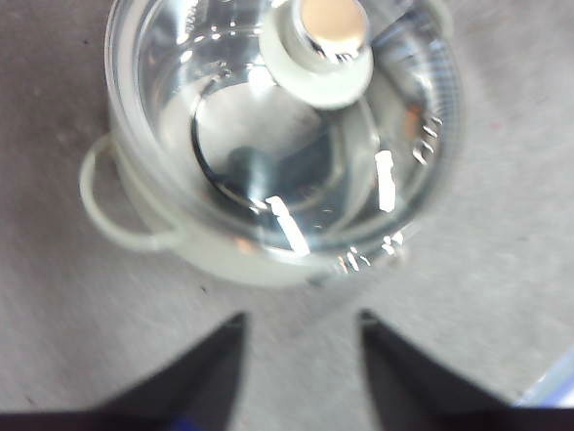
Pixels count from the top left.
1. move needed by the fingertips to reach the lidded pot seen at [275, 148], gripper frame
Left: 2.6 cm; up: 0.3 cm; forward: 30.4 cm
